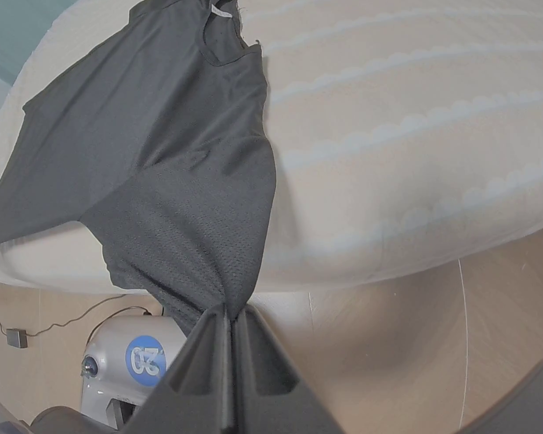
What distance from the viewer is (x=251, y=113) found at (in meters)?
0.191

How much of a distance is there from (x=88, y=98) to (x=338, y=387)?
798mm

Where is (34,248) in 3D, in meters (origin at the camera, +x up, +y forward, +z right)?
(-0.062, 0.231, -0.355)

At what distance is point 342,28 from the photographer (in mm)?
218

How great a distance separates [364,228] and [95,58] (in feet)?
1.702

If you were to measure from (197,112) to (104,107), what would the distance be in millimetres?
171

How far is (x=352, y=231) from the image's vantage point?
0.588 feet

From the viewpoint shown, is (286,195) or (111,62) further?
(111,62)

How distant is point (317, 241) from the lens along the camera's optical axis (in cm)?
18.3

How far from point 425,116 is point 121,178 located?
0.304 metres

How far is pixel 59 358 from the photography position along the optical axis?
0.637 metres

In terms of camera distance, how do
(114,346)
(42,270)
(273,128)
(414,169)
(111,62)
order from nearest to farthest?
(414,169), (273,128), (42,270), (111,62), (114,346)

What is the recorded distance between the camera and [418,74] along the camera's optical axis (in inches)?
7.46

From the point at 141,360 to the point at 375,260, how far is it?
0.415 metres

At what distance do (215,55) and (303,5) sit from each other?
0.153 m

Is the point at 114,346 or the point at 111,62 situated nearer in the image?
the point at 111,62

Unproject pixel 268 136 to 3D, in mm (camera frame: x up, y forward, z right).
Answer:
(74, 202, -1)

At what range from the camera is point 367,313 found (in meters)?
0.524

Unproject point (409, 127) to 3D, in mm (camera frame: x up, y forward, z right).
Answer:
(75, 182, 125)

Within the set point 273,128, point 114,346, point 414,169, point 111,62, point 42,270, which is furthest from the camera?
point 114,346

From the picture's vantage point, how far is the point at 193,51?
8.75 inches

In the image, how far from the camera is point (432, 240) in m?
0.177

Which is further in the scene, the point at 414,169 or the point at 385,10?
the point at 385,10
